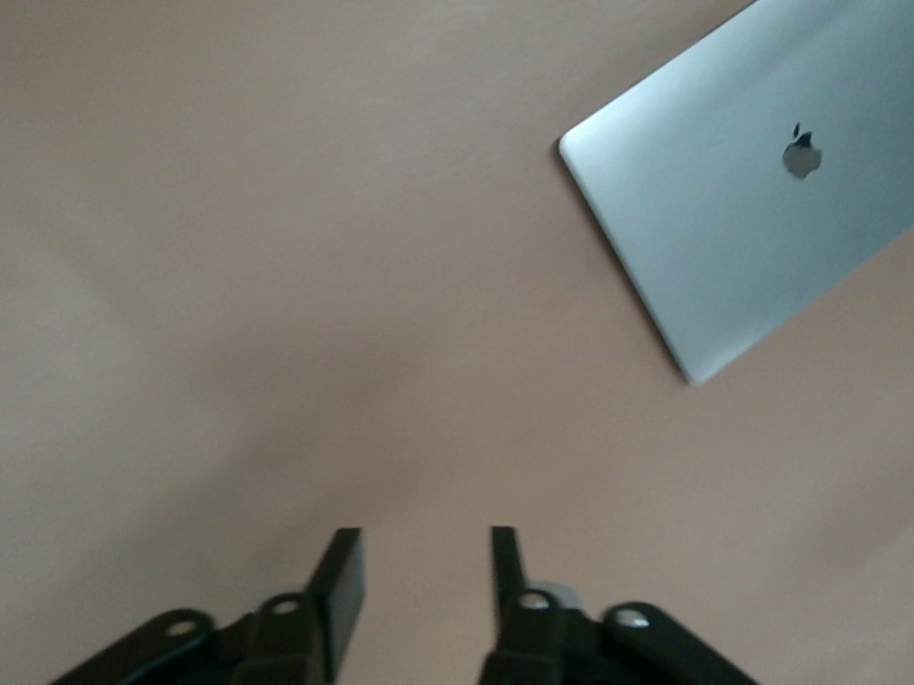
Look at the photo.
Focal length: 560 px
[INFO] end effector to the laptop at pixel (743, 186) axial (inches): 9
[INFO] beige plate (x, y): beige plate not found
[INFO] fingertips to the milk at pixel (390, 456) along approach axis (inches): not in the image
